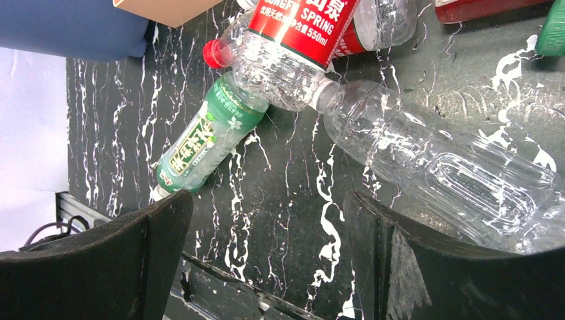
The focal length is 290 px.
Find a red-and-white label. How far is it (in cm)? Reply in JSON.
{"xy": [300, 23], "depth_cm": 17.5}
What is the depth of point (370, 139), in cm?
22.3
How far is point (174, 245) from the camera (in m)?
0.126
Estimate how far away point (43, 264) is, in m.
0.056
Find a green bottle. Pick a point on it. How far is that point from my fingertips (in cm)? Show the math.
Where the fingertips would meet: at (266, 196), depth ~ 14.9 cm
Green bottle: at (232, 110), depth ~ 29.9 cm
Ahead = object depth - fingertip depth = 29.9 - 14.9 = 15.0 cm
Right of the fingertips ~ -4.4 cm
Down from the fingertips ~ -7.2 cm
Distance = sqrt(ahead**2 + right**2 + down**2) = sqrt(15.0**2 + (-4.4)**2 + (-7.2)**2) = 17.2 cm
